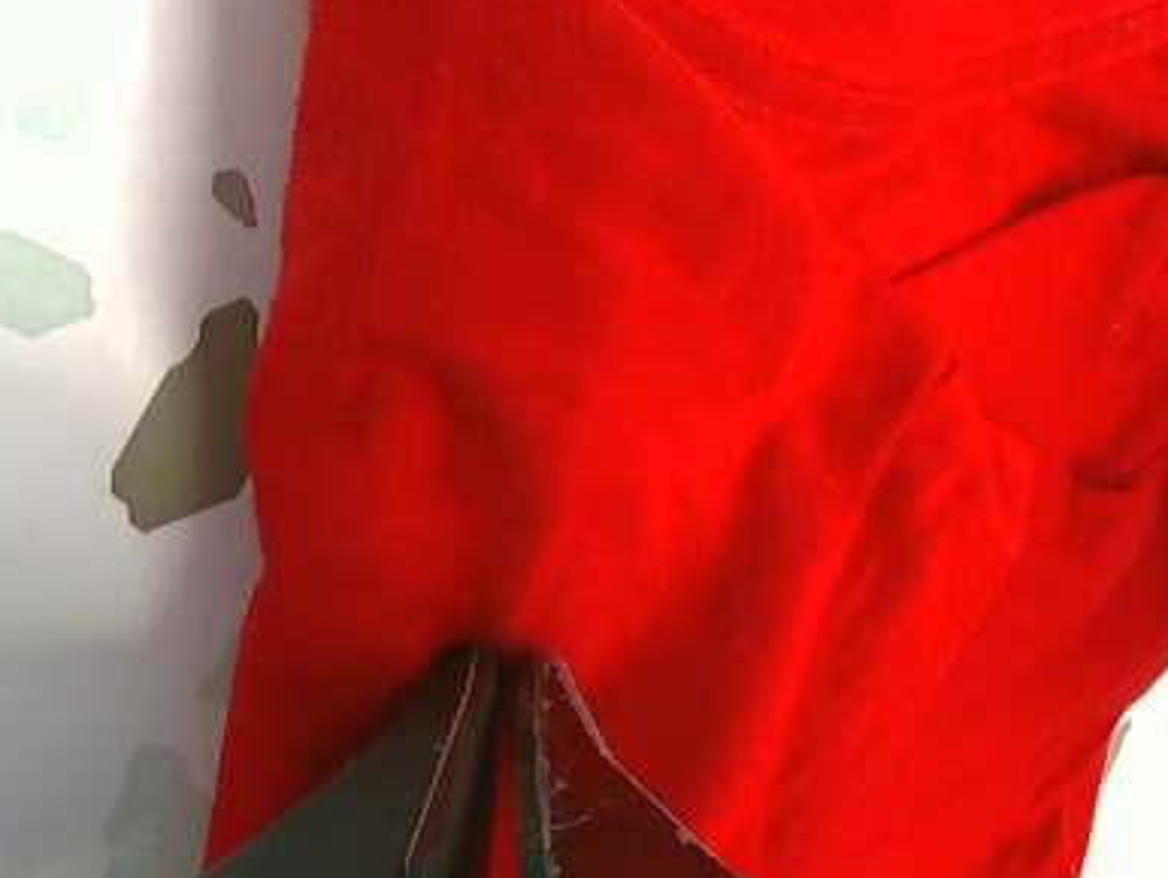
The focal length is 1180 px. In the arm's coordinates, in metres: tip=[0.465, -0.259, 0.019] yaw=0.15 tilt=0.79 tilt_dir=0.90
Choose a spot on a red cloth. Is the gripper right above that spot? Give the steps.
Red cloth: at (770, 319)
Spot straight below the gripper: (473, 651)
Offset right in the picture ≈ 0.041 m
Offset up in the picture ≈ 0.041 m
Picture right, in the arm's axes = (cos(yaw), sin(yaw)) = (cos(0.15), sin(0.15)) = (0.989, 0.149)
Picture up, in the arm's axes = (-sin(yaw), cos(yaw)) = (-0.149, 0.989)
Move = offset right × picture right + offset up × picture up = 0.041 × (0.989, 0.149) + 0.041 × (-0.149, 0.989) = (0.034, 0.047) m
New position = tip + move = (0.465, -0.259) + (0.034, 0.047) = (0.499, -0.212) m
Length of the move = √(0.034² + 0.047²) = 0.058 m
Lined up (within 0.02 m)? 0.058 ≥ 0.02, so no
